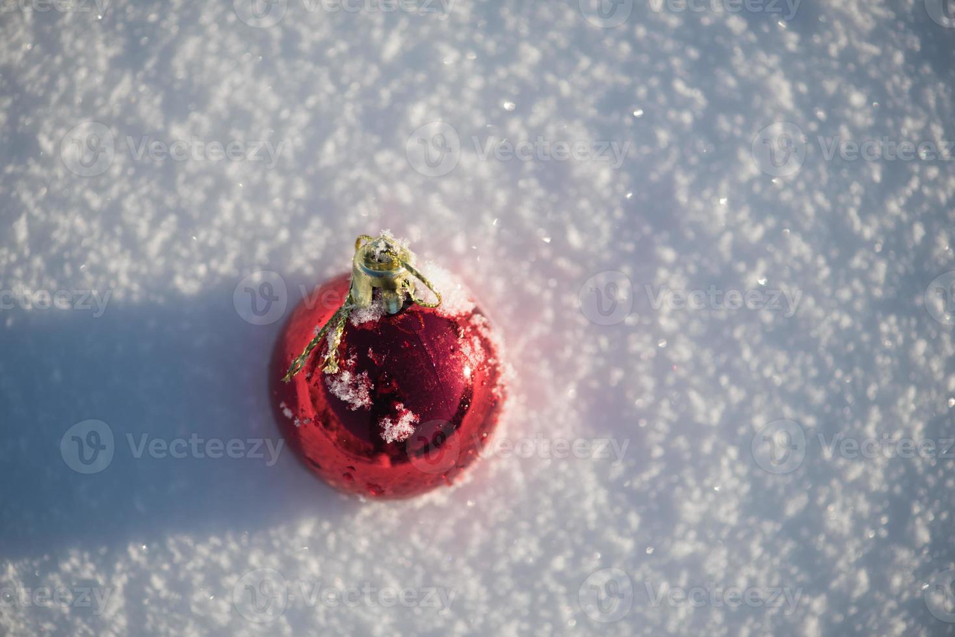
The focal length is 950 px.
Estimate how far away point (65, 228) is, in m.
0.296
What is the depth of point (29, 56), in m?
0.306
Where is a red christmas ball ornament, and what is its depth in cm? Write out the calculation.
Position in the image: (388, 376)
Opposite edges: (386, 231), (390, 496)
Span in pixels = sqrt((390 - 386)**2 + (496 - 231)**2) = 265 px
Actual span ~ 6.8 cm
Depth = focal length * actual span / span in pixels = 950 * 6.8 / 265 = 24.4 cm
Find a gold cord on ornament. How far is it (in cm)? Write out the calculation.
Position in the image: (364, 279)
Opposite edges: (289, 380), (407, 250)
Span in pixels = sqrt((407 - 289)**2 + (380 - 250)**2) = 176 px
Actual span ~ 4.1 cm
Depth = focal length * actual span / span in pixels = 950 * 4.1 / 176 = 22.1 cm
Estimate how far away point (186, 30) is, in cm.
30.3
